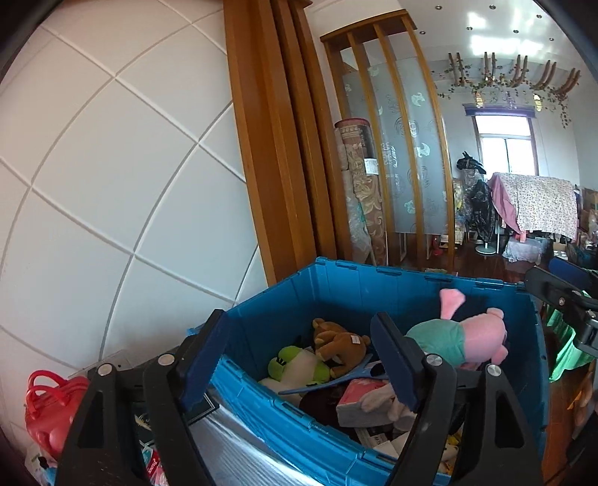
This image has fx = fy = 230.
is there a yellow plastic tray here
no
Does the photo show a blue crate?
yes
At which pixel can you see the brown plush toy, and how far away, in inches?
(336, 342), 18.6 inches
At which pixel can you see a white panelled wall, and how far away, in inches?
(112, 168), 18.1 inches
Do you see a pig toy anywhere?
yes
